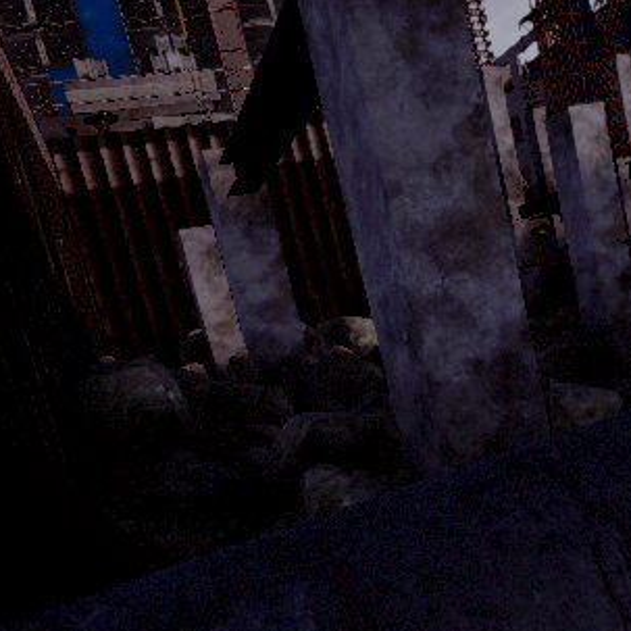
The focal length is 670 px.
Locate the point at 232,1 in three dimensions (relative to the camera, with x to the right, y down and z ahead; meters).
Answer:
(-7.71, -32.35, 77.23)

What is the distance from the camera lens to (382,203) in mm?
3219

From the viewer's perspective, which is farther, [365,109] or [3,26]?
[3,26]

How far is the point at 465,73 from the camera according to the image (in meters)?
3.28

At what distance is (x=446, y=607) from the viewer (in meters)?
1.00

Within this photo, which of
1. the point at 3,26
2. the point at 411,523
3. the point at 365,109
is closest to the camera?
the point at 411,523

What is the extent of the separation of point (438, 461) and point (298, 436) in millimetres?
1494

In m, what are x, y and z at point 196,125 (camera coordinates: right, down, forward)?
(-2.71, -4.53, 17.93)

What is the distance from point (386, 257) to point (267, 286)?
4838mm

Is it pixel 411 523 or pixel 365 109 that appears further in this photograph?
pixel 365 109

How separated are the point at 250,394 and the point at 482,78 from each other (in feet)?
52.6

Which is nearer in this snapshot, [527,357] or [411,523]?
[411,523]

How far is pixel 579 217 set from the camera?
9.38m

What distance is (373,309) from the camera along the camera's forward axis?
3.67 meters

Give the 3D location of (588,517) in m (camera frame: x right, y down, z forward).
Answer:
(0.49, 0.37, 1.11)

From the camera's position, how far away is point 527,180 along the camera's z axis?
176 ft

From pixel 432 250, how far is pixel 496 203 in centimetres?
43

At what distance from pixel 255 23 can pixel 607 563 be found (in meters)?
86.3

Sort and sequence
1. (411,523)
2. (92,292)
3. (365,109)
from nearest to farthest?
(411,523) → (365,109) → (92,292)

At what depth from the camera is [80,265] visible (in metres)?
15.4

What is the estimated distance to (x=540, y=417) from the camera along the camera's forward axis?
326 cm

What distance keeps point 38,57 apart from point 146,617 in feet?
285

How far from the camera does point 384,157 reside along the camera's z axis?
315 centimetres
